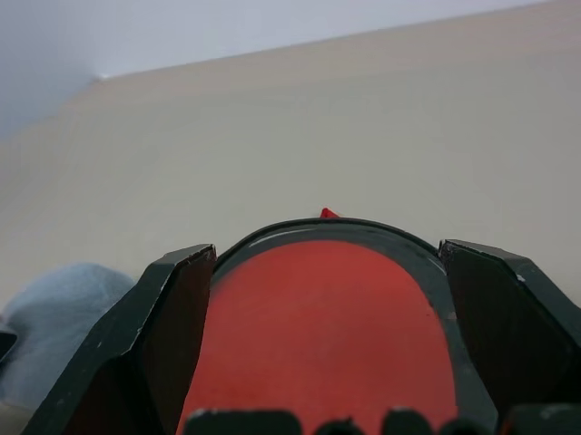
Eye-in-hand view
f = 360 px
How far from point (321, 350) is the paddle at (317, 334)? approximately 0.7 centimetres
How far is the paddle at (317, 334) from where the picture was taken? approximately 16.4 centimetres
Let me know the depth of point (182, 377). approximately 7.5 centimetres
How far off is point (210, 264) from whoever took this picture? approximately 9.8 centimetres
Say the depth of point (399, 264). approximately 17.6 centimetres
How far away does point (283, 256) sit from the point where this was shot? approximately 20.0 centimetres
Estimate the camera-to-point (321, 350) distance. approximately 15.9 centimetres
